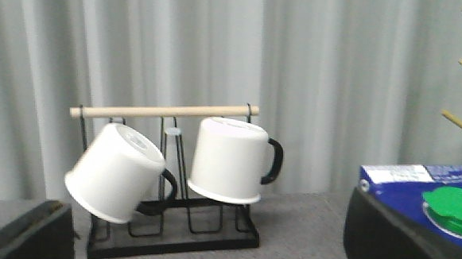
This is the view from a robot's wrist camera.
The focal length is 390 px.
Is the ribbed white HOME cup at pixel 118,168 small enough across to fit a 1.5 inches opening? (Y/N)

N

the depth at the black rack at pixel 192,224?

approximately 22.5 inches

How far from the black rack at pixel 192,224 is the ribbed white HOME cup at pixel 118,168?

approximately 7.1 inches

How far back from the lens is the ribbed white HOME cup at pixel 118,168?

approximately 17.3 inches

